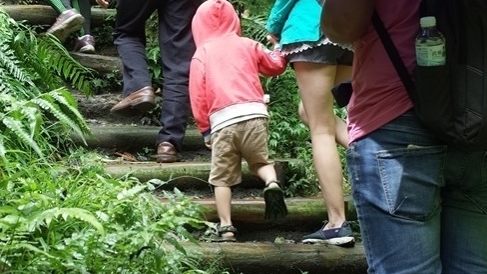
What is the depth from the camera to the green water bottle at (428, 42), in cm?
283.6
